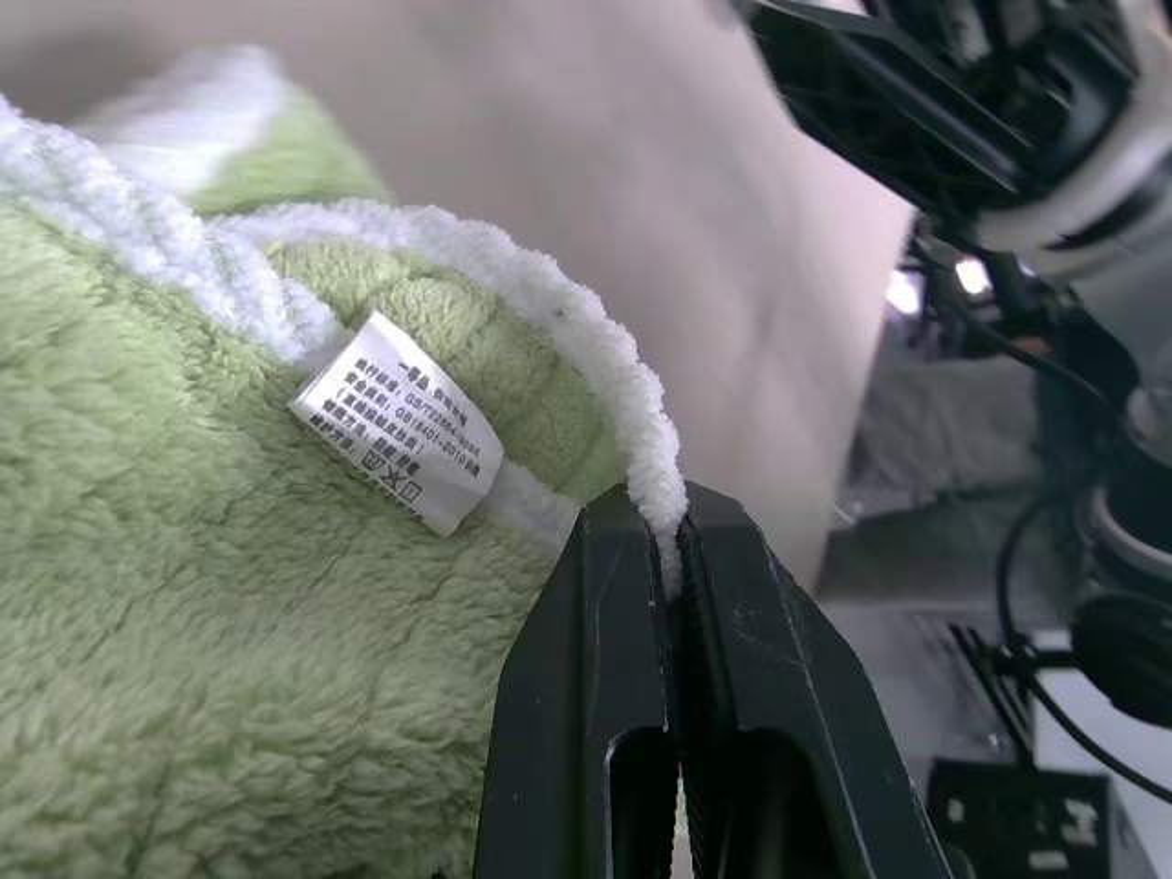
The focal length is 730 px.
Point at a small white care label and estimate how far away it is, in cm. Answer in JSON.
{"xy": [394, 423], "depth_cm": 9.9}
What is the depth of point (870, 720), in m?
0.060
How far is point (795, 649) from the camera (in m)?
0.065
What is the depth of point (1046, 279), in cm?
22.0
